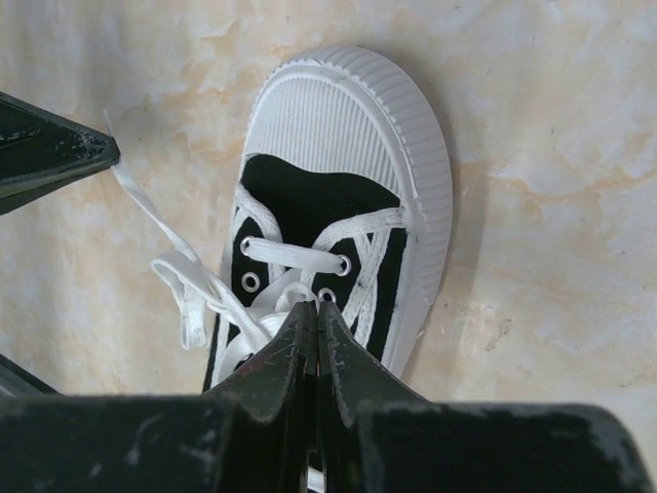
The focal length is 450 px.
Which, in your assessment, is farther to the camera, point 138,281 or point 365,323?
point 138,281

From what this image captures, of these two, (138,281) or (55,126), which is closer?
(55,126)

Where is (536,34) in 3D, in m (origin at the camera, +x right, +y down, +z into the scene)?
(0.079, -0.080, 0.167)

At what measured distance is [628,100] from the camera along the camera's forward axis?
15.7 cm

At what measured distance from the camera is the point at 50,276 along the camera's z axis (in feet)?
1.228

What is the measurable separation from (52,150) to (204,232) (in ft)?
0.296

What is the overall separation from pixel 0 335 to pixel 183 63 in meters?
0.372

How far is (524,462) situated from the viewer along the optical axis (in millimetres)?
31

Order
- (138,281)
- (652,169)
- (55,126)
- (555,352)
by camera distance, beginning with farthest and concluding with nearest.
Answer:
(138,281)
(55,126)
(555,352)
(652,169)

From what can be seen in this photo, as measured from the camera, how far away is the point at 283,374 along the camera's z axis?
0.085 m

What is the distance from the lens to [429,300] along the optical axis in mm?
196

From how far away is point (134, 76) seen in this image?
10.89 inches

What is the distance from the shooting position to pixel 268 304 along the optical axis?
188 millimetres

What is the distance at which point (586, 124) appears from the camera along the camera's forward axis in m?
0.165

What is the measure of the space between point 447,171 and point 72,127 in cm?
18.4

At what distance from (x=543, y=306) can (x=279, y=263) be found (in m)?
0.112

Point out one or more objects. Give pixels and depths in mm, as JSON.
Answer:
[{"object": "eyelets", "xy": [248, 248], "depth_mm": 190}]

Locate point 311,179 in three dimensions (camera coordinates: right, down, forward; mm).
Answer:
(-7, -27, 182)
